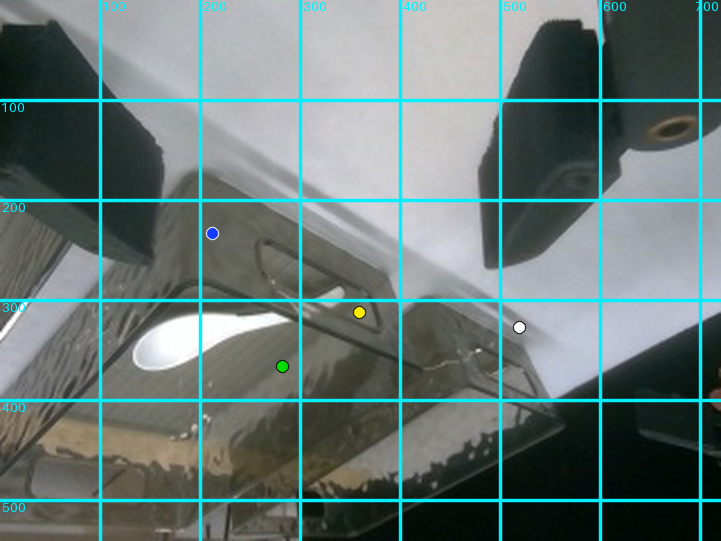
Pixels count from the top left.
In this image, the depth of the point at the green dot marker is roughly 37.7 cm.
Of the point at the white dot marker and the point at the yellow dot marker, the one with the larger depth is the point at the white dot marker.
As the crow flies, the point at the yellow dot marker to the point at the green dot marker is 13.1 cm.
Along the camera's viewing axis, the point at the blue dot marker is 21.4 cm out.
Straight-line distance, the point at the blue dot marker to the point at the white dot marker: 28.9 cm.
